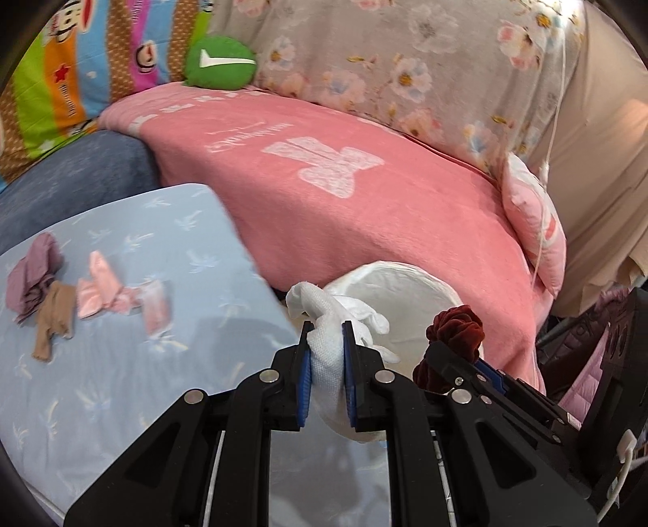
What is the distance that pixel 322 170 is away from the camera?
462 mm

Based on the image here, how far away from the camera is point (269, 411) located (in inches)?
2.55

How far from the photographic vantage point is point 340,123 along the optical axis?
740mm

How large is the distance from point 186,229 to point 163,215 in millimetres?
59

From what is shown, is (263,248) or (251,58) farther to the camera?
(251,58)

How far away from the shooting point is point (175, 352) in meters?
0.21

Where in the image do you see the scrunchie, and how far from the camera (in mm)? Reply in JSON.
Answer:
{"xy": [457, 328], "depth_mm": 141}

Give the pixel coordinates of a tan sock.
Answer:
(53, 324)

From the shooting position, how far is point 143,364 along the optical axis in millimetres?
191

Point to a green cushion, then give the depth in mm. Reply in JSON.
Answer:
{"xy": [220, 63], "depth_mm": 755}

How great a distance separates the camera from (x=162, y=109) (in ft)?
1.81

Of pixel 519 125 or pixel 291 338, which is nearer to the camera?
pixel 291 338

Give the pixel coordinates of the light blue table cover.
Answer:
[121,365]

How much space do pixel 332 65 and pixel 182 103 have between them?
585mm

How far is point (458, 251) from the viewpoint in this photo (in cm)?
41.4

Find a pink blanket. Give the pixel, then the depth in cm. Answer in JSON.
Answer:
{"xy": [364, 203], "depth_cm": 42.7}

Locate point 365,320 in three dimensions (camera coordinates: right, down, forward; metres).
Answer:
(0.021, 0.033, 0.146)

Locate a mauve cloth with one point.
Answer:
(32,275)

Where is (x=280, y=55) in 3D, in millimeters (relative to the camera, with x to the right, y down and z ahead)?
(-210, -901, 777)

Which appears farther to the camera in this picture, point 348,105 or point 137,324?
point 348,105

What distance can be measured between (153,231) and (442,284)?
461 millimetres

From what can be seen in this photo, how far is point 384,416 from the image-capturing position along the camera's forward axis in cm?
6.4

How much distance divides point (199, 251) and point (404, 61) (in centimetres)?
90.0
